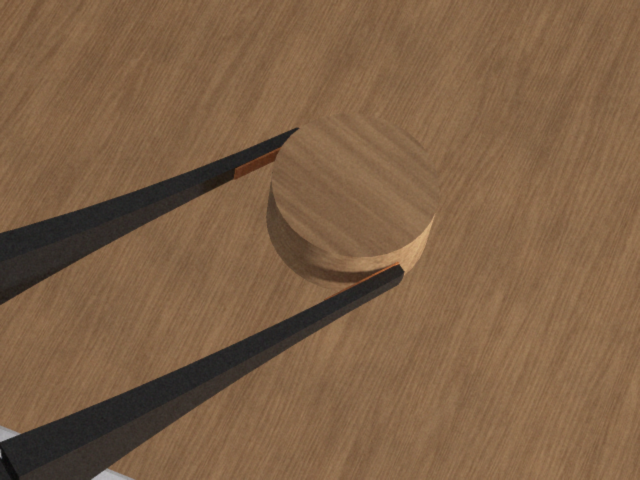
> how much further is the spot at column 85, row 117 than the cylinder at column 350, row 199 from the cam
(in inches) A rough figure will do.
49 in.
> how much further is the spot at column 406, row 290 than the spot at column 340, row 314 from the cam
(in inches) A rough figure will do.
44 in.
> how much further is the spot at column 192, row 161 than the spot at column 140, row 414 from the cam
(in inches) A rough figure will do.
49 in.
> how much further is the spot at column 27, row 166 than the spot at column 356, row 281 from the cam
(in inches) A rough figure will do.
48 in.
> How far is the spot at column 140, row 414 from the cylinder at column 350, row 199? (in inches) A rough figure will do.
3 in.
